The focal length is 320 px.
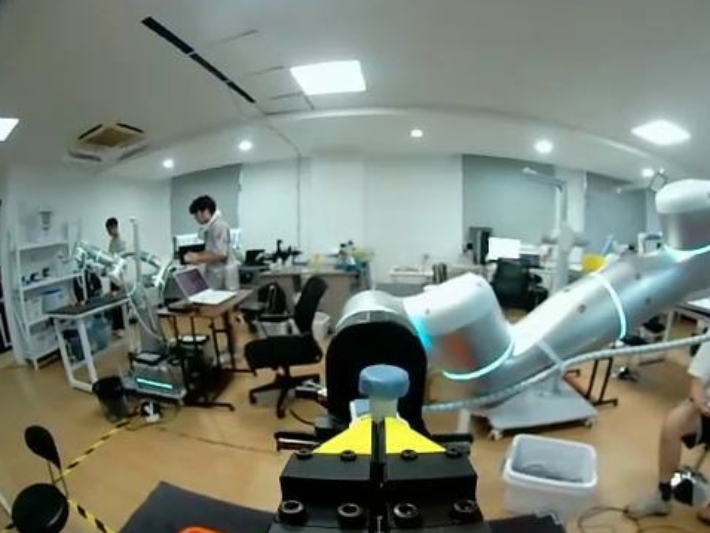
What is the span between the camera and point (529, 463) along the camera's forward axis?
111.4 cm

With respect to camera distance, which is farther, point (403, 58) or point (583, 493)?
point (403, 58)

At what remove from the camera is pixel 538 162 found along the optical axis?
179.71 inches

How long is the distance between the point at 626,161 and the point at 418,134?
322.9cm

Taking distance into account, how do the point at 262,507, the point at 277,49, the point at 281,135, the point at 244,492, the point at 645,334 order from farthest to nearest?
the point at 281,135, the point at 645,334, the point at 277,49, the point at 244,492, the point at 262,507

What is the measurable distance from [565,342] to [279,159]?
17.634 ft

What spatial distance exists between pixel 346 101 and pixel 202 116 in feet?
5.39

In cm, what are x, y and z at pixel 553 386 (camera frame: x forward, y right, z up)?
(175.7, 137.4, -80.6)

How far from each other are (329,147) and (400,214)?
153.5 centimetres

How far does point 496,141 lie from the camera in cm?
387.4

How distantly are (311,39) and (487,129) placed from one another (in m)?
2.50

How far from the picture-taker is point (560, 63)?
1.72 meters

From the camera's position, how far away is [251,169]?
5161 mm

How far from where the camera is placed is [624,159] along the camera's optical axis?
3.19 m

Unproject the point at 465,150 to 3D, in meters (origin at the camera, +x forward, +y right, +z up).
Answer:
(4.544, 1.703, 1.872)

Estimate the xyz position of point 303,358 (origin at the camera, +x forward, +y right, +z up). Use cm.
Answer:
(201.3, -34.5, -60.5)

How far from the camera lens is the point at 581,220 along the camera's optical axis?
455.1cm

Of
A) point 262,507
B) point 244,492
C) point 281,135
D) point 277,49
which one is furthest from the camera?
point 281,135

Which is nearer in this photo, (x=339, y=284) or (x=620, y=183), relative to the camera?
(x=339, y=284)

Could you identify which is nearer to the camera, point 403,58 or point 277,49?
point 277,49

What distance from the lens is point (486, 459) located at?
54.21 inches

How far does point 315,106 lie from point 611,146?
373.2 centimetres

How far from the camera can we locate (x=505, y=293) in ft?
10.79
